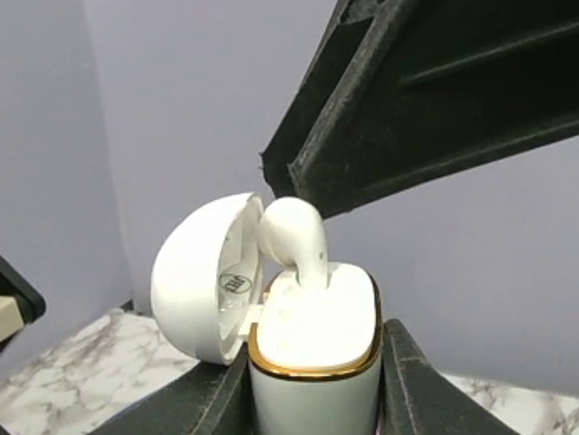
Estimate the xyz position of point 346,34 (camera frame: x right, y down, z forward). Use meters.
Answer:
(0.016, -0.050, 0.182)

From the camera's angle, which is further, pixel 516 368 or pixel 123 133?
pixel 123 133

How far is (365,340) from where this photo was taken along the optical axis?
0.11m

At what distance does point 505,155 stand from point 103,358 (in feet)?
2.51

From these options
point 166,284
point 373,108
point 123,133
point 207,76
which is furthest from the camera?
point 123,133

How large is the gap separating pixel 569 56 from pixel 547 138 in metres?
0.02

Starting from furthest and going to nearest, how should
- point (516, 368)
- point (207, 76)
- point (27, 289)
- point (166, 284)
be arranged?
point (207, 76) > point (516, 368) > point (27, 289) > point (166, 284)

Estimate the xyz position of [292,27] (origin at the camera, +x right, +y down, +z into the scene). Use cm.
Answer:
(0.5, -21.3, 75.7)

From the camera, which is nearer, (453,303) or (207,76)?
(453,303)

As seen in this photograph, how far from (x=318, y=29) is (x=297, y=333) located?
2.208 feet

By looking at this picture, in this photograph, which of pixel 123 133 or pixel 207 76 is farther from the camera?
pixel 123 133

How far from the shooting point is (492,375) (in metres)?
0.78

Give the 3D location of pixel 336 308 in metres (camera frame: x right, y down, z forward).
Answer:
(0.009, 0.017, 0.120)

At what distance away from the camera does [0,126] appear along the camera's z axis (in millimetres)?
786

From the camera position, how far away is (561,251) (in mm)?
689

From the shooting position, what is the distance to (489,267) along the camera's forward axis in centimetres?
73.4

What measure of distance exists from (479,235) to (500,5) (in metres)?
0.61

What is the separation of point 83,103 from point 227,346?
839 mm

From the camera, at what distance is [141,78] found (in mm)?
878

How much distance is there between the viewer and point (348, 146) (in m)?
0.15

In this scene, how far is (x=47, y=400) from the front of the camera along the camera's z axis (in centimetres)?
76.1

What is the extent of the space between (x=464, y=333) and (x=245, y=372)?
0.71 m

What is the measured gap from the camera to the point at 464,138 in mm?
155
